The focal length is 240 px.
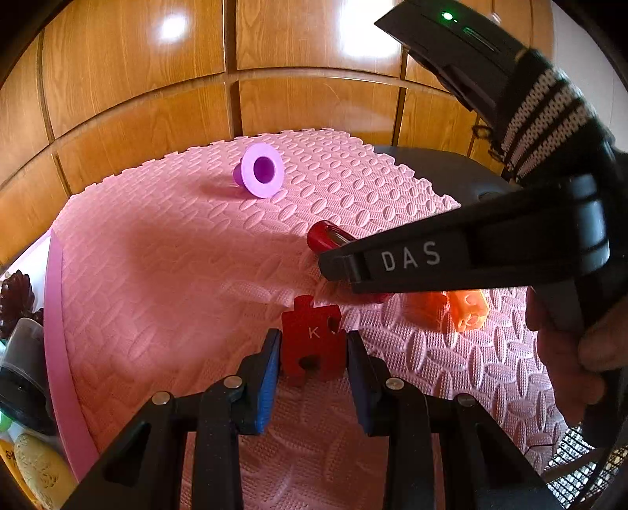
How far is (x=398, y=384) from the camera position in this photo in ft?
0.24

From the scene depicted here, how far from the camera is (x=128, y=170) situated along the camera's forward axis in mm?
318

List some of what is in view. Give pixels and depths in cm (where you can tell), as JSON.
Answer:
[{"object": "orange cube block", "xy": [463, 309], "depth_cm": 12.1}, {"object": "pink-rimmed tray", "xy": [56, 352]}, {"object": "black cylinder", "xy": [19, 376]}, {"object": "pink foam mat", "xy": [176, 275], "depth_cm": 15.9}, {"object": "purple flanged cup", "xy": [261, 170], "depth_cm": 22.7}, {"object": "dark brown toy", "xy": [16, 294]}]

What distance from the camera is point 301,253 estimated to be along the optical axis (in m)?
0.18

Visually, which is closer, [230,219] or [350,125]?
[230,219]

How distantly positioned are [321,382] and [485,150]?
1022mm

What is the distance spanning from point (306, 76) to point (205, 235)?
0.39 metres

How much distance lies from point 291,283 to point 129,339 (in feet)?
0.39

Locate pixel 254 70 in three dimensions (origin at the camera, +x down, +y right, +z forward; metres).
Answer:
(-0.366, -0.105, 0.309)

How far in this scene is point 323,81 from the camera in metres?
0.37

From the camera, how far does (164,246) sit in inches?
7.11

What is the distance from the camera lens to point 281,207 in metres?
0.22

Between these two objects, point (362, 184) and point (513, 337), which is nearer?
point (513, 337)

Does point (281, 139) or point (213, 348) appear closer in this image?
point (213, 348)

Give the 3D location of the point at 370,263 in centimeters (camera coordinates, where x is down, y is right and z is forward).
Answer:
(-0.3, 1.7, 7.0)

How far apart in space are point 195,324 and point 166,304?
30mm

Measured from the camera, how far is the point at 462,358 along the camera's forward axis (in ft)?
0.40

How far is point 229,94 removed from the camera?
328mm
